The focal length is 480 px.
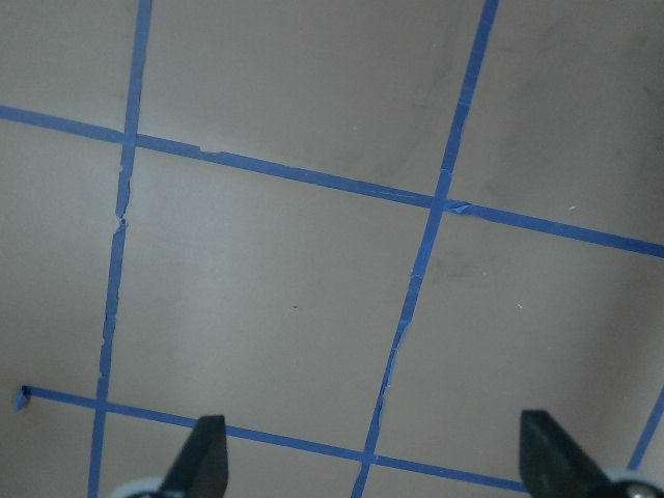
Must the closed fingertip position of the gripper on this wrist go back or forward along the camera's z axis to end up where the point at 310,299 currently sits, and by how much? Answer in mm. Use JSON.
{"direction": "forward", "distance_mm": 238}

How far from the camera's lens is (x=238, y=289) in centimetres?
39.7

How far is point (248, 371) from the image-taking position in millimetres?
416

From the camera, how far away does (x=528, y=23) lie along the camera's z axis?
1.121ft

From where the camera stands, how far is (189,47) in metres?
0.351

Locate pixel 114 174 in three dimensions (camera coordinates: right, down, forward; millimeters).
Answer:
(-171, -59, 375)

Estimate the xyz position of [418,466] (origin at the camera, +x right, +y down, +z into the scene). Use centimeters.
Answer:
(7.7, 19.6, 43.6)

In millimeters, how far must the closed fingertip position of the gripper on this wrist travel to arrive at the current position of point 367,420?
282

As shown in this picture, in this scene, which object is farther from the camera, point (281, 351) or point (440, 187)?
point (281, 351)

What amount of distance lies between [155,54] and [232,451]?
340mm

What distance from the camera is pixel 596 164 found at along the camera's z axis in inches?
14.39

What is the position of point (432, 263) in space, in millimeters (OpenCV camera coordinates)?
(79, 10, 388)

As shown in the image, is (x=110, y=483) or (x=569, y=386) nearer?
(x=569, y=386)

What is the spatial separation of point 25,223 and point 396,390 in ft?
1.103

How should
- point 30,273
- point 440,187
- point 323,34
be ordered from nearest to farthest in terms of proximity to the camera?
1. point 323,34
2. point 440,187
3. point 30,273

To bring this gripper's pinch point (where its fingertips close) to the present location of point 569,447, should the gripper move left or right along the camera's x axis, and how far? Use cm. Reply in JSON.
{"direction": "right", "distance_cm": 4.7}

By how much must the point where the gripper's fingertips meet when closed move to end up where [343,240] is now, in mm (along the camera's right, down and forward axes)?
(-4, -66, 225)

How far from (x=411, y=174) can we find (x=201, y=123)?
0.164 metres

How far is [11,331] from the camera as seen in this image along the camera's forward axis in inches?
16.16

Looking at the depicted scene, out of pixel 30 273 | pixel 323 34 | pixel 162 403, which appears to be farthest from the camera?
pixel 162 403

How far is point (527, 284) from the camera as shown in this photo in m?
0.391

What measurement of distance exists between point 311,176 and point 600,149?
219mm

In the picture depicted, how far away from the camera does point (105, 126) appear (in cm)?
36.6

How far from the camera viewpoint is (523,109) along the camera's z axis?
1.170 feet

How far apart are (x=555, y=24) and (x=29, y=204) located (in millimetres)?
421

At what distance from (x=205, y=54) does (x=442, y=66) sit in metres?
0.173

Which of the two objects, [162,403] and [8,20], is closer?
[8,20]
